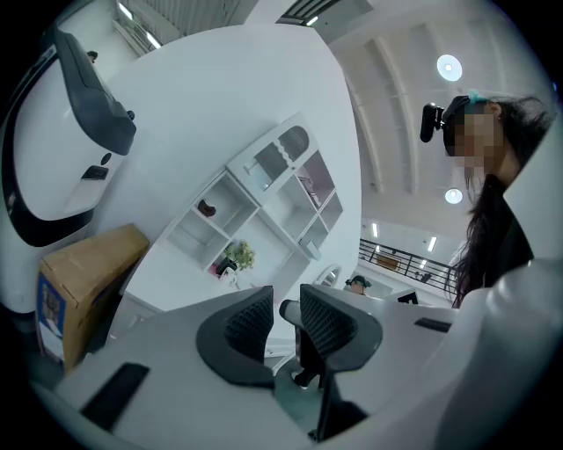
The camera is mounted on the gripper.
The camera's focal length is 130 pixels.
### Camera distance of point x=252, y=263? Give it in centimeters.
100.0

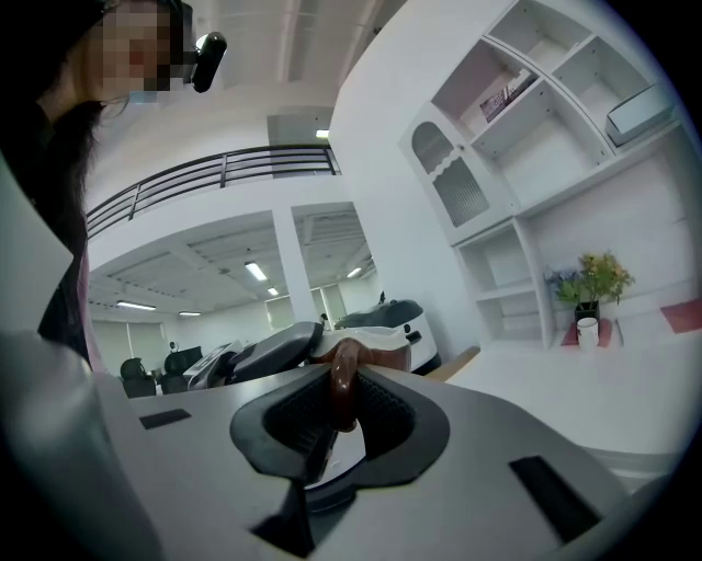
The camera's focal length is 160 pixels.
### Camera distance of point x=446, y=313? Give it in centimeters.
107.1

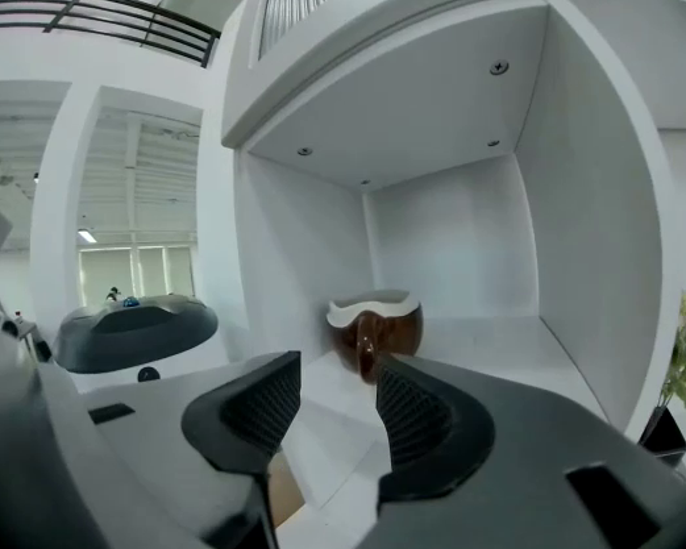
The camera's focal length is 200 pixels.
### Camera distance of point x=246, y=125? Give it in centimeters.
14.7

